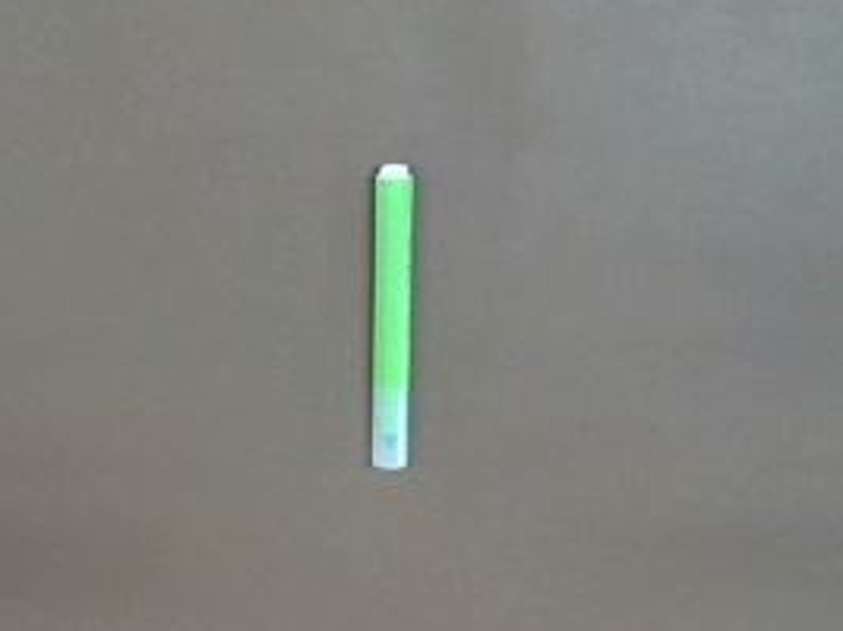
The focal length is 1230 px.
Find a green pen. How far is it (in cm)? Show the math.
Pixel: (393, 184)
Endpoints: (390, 468), (394, 165)
Size in pixels = sqrt((394 - 390)^2 + (468 - 165)^2) = 303 px
Actual size ≈ 13.3 cm
Depth = focal length * actual size / size in pixels = 1230 * 13.3 / 303 = 54.0 cm
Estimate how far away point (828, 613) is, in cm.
57.7
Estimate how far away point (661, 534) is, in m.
0.564
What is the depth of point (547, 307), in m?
0.541
